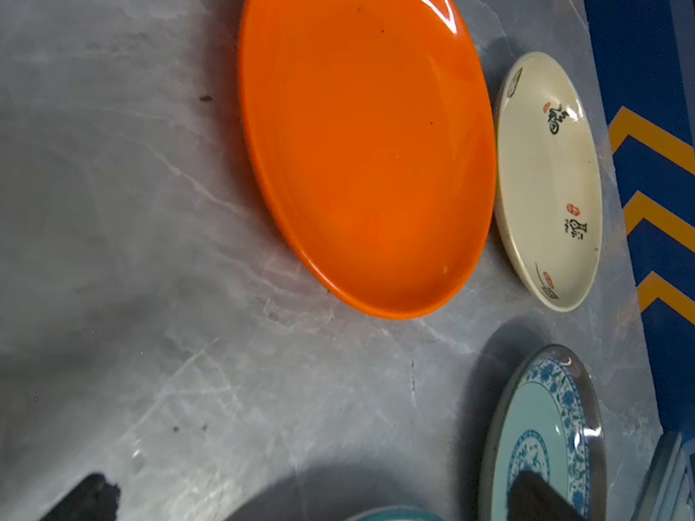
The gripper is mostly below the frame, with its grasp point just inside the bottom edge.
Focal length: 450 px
Where is the glossy orange plate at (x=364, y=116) left-right relative to the gripper fingers, and how far? Use a full sentence.

The lateral shift required before the jaws line up with the glossy orange plate is 0.025 m to the right.

How far ahead of your fingertips is the glossy orange plate, counting only the way the gripper faces? Use a full sentence.

The glossy orange plate lies ahead of the gripper tips, along the gripper axis, by 0.136 m.

vertical offset of the glossy orange plate from the tool axis in the gripper's frame? Use a full sentence.

In the end effector frame, the vertical misalignment between the approach axis and the glossy orange plate is 0.046 m up.

